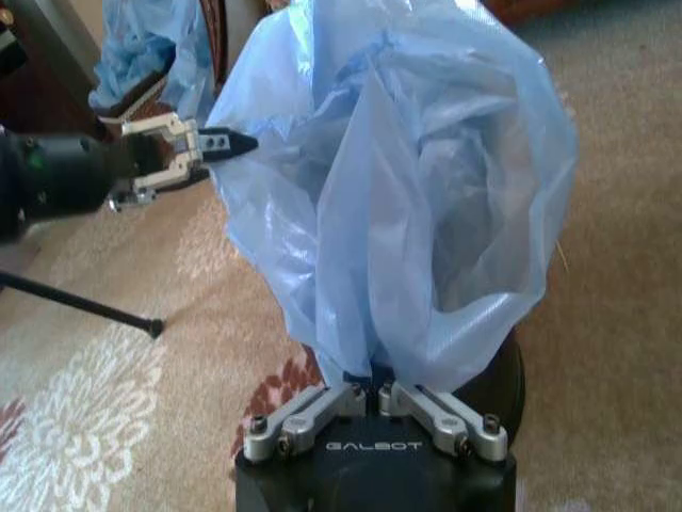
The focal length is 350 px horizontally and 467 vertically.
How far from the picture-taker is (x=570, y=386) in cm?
37.3

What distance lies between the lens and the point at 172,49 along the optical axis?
134.4 centimetres

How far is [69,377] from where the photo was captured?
0.775 metres

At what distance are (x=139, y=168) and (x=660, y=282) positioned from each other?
55.1 centimetres

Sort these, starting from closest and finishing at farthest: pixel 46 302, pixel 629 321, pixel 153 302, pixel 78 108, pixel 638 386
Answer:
pixel 638 386 → pixel 629 321 → pixel 153 302 → pixel 46 302 → pixel 78 108

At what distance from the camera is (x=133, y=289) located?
89.2 centimetres

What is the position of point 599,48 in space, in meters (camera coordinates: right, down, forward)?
(0.493, -0.310, 0.665)

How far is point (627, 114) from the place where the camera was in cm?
55.0

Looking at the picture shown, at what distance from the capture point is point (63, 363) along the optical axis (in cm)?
82.2

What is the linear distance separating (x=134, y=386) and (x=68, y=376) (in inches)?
9.82

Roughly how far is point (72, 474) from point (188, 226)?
51.4 cm

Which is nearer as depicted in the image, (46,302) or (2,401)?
(2,401)

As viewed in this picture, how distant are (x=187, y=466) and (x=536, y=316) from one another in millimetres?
516

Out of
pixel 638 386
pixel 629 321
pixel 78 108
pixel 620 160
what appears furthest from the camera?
pixel 78 108

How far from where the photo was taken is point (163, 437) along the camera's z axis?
0.565 metres

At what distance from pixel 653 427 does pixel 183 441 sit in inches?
23.48

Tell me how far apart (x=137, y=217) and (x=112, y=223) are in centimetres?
14.2

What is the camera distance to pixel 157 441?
566 mm

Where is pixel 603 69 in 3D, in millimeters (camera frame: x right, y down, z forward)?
(474, -264, 628)

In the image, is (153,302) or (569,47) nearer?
(569,47)

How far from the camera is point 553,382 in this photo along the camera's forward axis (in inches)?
15.08

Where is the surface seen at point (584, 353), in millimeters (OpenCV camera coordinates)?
(269, 77, 386)
